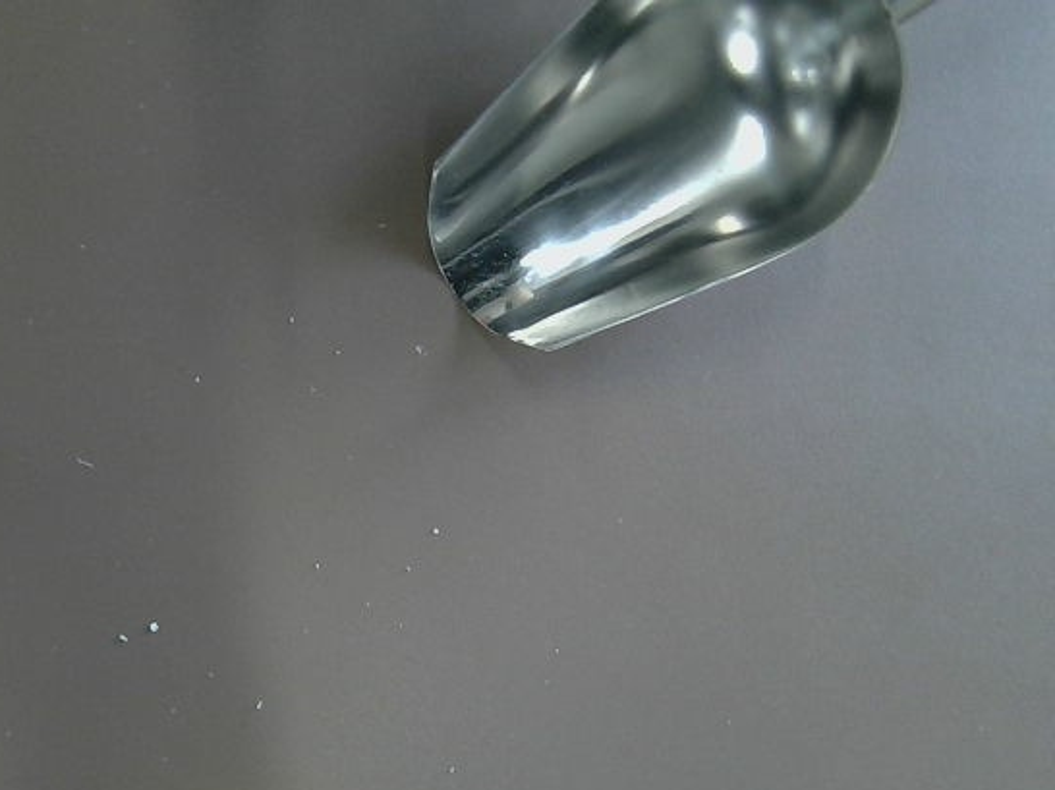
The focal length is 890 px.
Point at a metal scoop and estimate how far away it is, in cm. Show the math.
Location: (683, 140)
Endpoints: (431, 235), (897, 43)
Apparent span = sqrt((897 - 431)^2 + (235 - 43)^2) = 504 px
Real span ≈ 14.9 cm
Distance = focal length * real span / apparent span = 890 * 14.9 / 504 = 26.3 cm
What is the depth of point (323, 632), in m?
0.31
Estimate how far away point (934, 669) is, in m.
0.33
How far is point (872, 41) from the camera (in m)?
0.27
